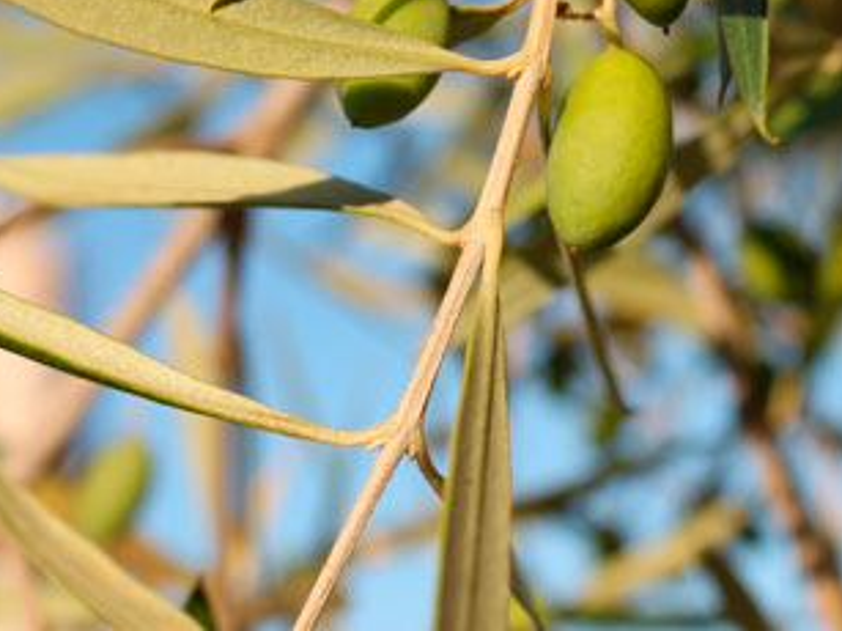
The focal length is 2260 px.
Q1. 30 cm: is the spot at pixel (366, 108) farther than that from the camera?
A1. no

Q2. Is the spot at pixel (407, 437) nearer the camera than the spot at pixel (297, 190) is?
A2. yes

Q3. please estimate depth for the spot at pixel (574, 168)
Use centimeters.
A3. approximately 20 cm

Q4. Looking at this photo, what's the depth of the unripe olive located at (610, 152), in centimeters?
A4. approximately 20 cm

Q5. What's the distance between the spot at pixel (407, 437) and the unripe olive located at (610, 152), in centimeters?
A5. approximately 3 cm

